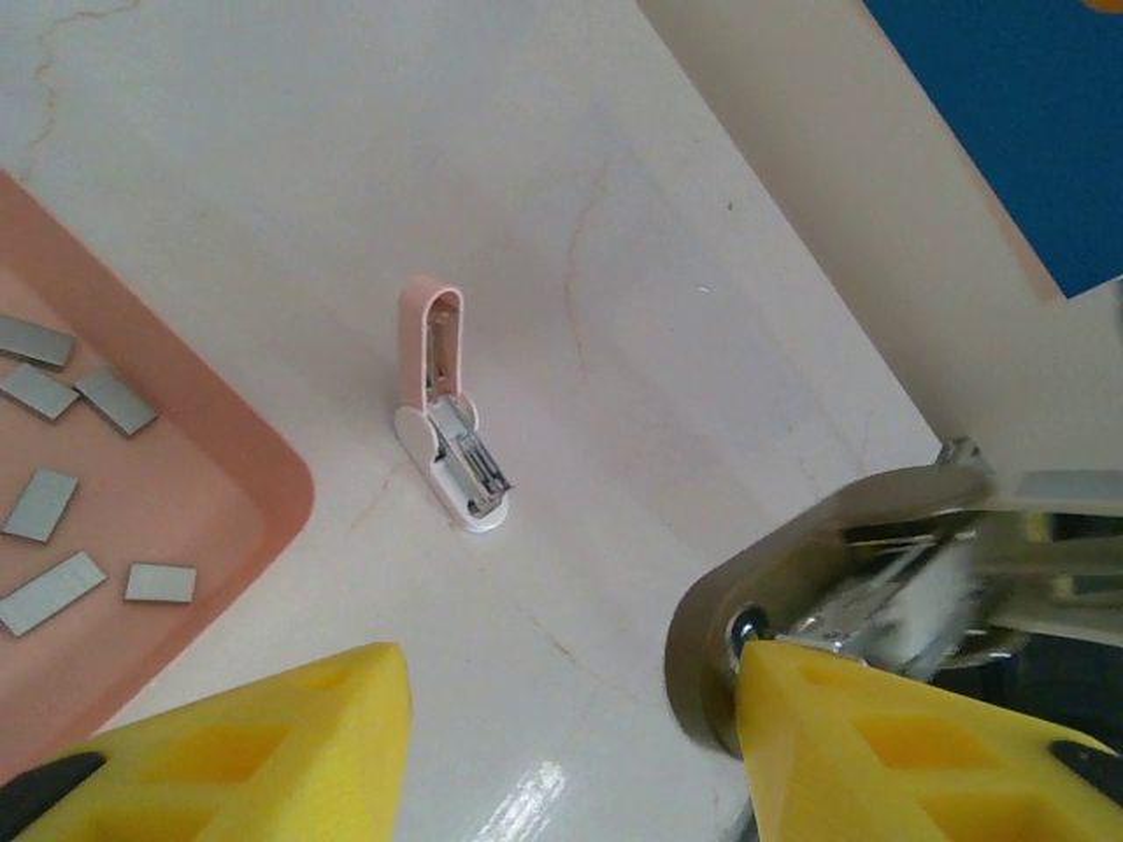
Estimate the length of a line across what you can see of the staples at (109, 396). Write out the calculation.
Real size ≈ 2.5 cm
Edge pixels: (88, 377), (143, 427)
Size in pixels = √((143 - 88)² + (427 - 377)²) = 74 px
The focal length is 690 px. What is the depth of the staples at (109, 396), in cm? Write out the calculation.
Depth = focal length × real size / size in pixels = 690 × 2.5 / 74 = 23.3 cm
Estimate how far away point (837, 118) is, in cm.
59.7
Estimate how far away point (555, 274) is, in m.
0.407
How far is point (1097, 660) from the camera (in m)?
0.323
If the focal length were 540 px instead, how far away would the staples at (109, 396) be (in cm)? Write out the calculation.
Depth = focal length × real size / size in pixels = 540 × 2.5 / 74 = 18.2 cm
